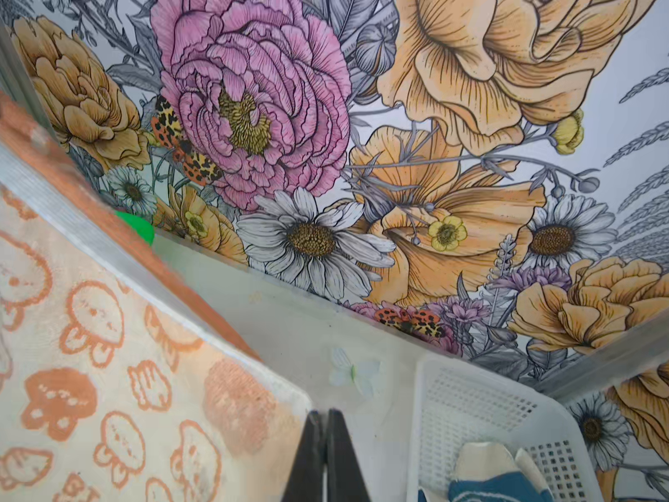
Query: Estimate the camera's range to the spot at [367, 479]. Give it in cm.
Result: approx. 41.8 cm
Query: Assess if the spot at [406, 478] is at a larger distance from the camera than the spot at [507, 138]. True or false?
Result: true
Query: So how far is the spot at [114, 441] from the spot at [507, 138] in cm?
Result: approx. 52.1 cm
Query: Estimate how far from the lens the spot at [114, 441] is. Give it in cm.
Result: approx. 22.7 cm
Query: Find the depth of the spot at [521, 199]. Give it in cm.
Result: approx. 40.9 cm
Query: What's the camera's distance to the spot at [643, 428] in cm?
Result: approx. 42.6 cm
